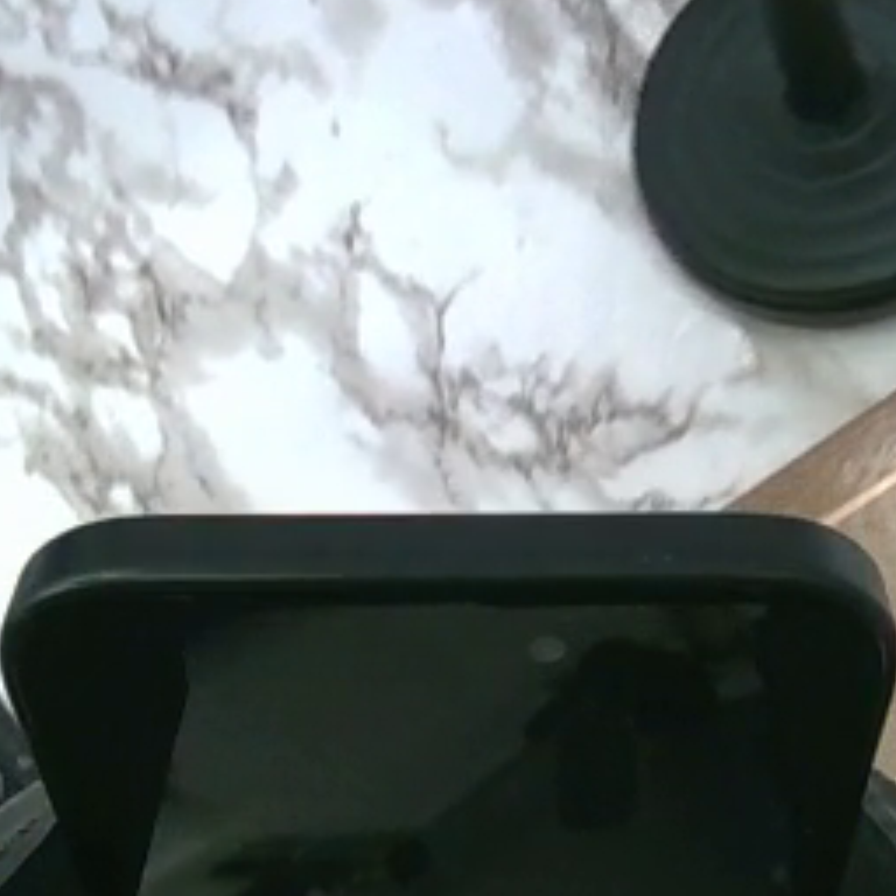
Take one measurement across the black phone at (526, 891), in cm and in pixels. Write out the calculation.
True span: about 6.8 cm
Edge pixels: (101, 895), (833, 889)
Span in pixels = sqrt((833 - 101)^2 + (895 - 889)^2) = 732 px
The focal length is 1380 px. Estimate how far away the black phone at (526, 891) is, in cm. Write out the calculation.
Distance = focal length * true span / span in pixels = 1380 * 6.8 / 732 = 12.8 cm
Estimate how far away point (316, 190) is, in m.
0.470
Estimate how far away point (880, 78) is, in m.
0.365
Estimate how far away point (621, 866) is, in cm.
12.5
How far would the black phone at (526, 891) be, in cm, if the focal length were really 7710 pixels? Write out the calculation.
Distance = focal length * true span / span in pixels = 7710 * 6.8 / 732 = 71.6 cm
